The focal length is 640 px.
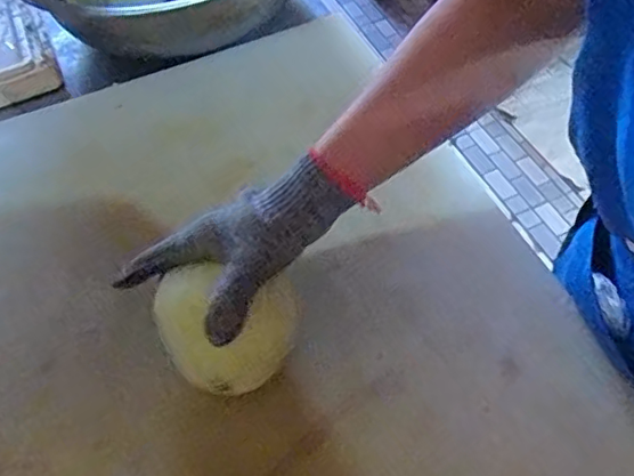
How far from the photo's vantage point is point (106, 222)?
624mm

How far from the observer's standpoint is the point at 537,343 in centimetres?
50.0

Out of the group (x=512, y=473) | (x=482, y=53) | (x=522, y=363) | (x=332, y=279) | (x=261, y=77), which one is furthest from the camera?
(x=261, y=77)

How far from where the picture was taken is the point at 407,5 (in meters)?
1.901

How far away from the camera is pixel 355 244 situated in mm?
561

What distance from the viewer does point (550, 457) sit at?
0.447 metres

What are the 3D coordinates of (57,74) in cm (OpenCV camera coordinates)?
(-31.0, -19.6, 76.4)

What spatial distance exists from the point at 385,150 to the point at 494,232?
17.7 cm

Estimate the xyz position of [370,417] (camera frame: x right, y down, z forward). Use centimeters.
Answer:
(4.0, 13.1, 48.6)

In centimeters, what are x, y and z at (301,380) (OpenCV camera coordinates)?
(-1.1, 10.8, 50.4)

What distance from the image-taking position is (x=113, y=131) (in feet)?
2.260

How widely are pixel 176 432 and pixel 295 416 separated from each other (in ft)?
0.287

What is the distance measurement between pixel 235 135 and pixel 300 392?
0.961ft

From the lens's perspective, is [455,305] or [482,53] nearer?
[482,53]

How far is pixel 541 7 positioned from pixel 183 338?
0.321 meters

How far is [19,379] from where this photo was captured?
51.9cm

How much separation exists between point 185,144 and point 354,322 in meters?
0.274

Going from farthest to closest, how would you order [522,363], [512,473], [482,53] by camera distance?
1. [522,363]
2. [512,473]
3. [482,53]

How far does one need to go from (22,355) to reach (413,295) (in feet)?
1.051

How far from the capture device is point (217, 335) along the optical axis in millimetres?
421

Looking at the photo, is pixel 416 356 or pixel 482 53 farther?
pixel 416 356

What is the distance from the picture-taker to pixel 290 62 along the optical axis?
0.727 metres

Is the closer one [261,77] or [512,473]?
[512,473]
